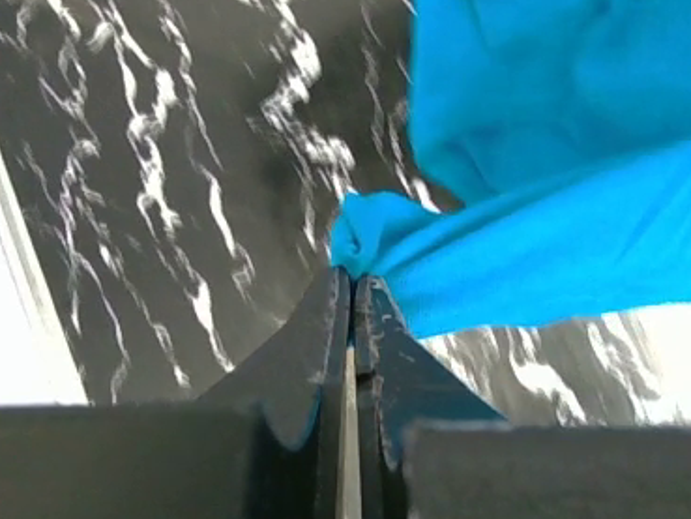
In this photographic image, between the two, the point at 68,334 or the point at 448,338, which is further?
the point at 68,334

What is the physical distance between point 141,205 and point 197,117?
7.7 cm

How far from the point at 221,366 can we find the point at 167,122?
0.593 ft

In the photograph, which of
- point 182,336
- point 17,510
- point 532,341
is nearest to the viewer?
point 17,510

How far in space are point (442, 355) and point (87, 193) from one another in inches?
11.22

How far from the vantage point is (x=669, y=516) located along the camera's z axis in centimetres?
3.2

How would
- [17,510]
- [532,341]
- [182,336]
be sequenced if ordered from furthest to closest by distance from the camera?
[182,336]
[532,341]
[17,510]

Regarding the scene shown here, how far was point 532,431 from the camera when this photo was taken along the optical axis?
0.111ft

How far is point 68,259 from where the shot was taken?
55.1 cm

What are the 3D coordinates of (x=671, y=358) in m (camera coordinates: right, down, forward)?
(0.216, 0.065, 0.484)

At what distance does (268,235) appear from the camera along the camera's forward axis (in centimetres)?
52.3

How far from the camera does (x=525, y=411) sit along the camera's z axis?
1.654ft

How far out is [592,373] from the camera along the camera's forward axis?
1.621 feet

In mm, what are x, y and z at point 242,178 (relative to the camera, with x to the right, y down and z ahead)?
(-73, -58, 522)

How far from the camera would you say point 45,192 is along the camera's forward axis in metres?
0.550

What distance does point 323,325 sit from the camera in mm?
110

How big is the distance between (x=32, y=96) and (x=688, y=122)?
1.518ft

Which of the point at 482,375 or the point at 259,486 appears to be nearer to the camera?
the point at 259,486

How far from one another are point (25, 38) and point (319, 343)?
53.0 centimetres

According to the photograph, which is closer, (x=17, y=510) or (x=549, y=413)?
(x=17, y=510)

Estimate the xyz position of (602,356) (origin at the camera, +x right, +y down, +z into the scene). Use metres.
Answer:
(0.172, 0.065, 0.492)

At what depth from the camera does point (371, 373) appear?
9.2 centimetres

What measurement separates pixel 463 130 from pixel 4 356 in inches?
14.58
